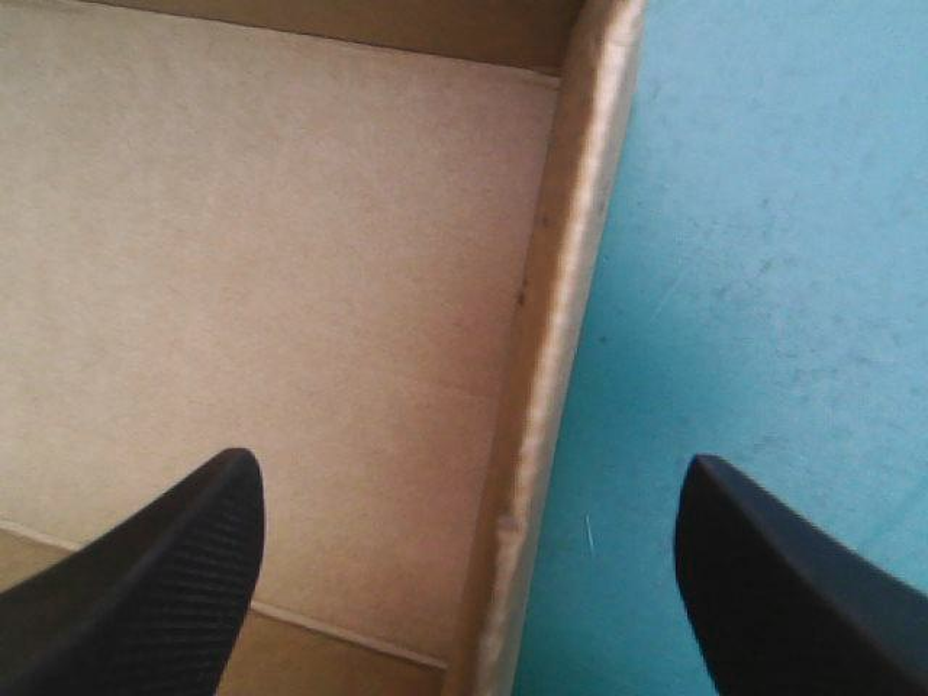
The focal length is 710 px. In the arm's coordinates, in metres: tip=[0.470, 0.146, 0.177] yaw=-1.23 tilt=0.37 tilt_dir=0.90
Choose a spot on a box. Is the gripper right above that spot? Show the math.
Box: at (300, 228)
Spot straight below the gripper: (527, 411)
Error right in the picture ≈ -0.071 m
Error up in the picture ≈ 0.052 m
Picture right, in the arm's axes = (cos(yaw), sin(yaw)) = (cos(-1.23), sin(-1.23)) = (0.334, -0.942)
Picture up, in the arm's axes = (-sin(yaw), cos(yaw)) = (0.942, 0.334)
Move = error right × picture right + error up × picture up = -0.071 × (0.334, -0.942) + 0.052 × (0.942, 0.334) = (0.025, 0.084) m
New position = tip + move = (0.470, 0.146) + (0.025, 0.084) = (0.495, 0.230) m
Distance to move = √(0.025² + 0.084²) = 0.088 m
Lined up (within 0.02 m)? 0.088 ≥ 0.02, so no
